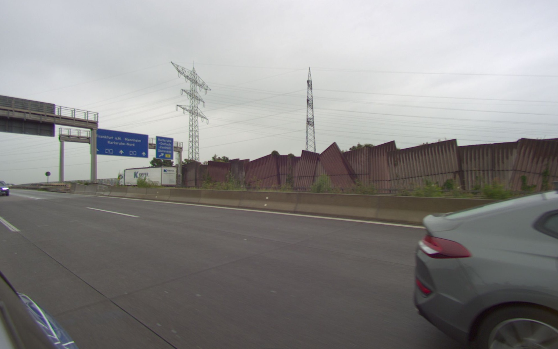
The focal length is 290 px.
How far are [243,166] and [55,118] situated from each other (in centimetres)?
2421

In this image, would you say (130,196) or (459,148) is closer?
(130,196)

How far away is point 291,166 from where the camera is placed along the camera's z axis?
39433 millimetres

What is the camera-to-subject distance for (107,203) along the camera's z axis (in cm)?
1879

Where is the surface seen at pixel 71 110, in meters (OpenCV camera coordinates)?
(-22.26, -6.73, 31.79)

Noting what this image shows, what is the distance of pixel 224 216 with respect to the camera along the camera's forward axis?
11.1 m

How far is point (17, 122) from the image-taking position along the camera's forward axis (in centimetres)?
2927

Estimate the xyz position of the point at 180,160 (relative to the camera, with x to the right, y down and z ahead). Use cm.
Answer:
(-1826, -251, 5629)

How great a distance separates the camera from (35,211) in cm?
1410

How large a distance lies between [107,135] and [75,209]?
123ft

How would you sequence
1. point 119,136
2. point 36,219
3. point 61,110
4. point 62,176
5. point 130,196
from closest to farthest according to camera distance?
point 36,219 → point 130,196 → point 61,110 → point 62,176 → point 119,136

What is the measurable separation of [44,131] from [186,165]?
2789cm

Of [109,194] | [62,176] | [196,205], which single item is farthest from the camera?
[62,176]

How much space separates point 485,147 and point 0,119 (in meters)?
45.3

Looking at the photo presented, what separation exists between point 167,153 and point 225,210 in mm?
45545

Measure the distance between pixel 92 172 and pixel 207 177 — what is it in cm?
2091

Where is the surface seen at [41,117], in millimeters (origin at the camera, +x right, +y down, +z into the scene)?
(-23973, -5641, 29792)

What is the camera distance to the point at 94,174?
3301 centimetres

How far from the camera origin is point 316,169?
36724 millimetres

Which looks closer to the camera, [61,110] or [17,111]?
[17,111]

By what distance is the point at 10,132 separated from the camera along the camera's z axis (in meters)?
28.8

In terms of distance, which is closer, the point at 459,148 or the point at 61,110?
the point at 459,148

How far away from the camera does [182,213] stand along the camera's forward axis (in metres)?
12.5
